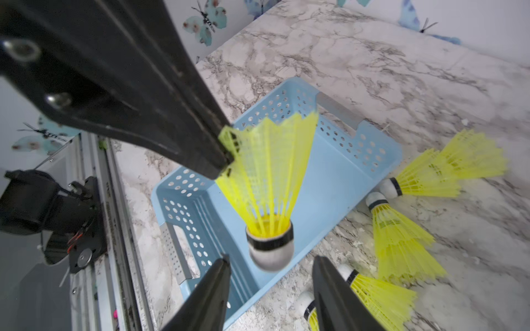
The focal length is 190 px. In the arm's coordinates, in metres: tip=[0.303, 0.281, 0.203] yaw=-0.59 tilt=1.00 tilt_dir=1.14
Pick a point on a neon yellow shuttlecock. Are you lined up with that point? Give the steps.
Neon yellow shuttlecock: pixel (428, 177)
Where the gripper would land if lowered vertically: (300, 275)
Gap right in the image: about 0.177 m
Gap up in the image: about 0.104 m
Image right, in the arm's axes = (cos(yaw), sin(yaw)) = (cos(-0.59), sin(-0.59)) = (0.831, -0.556)
Image up, in the arm's axes = (-sin(yaw), cos(yaw)) = (0.556, 0.831)
Move = gap right * image right + gap up * image up = 0.177 * (0.831, -0.556) + 0.104 * (0.556, 0.831) = (0.205, -0.012) m
Goal = tip + move = (0.303, 0.281) + (0.205, -0.012) = (0.508, 0.269) m
Distance to move = sqrt(0.205^2 + (-0.012)^2) = 0.205 m
Lined up (within 0.02 m)? 0.205 >= 0.02, so no
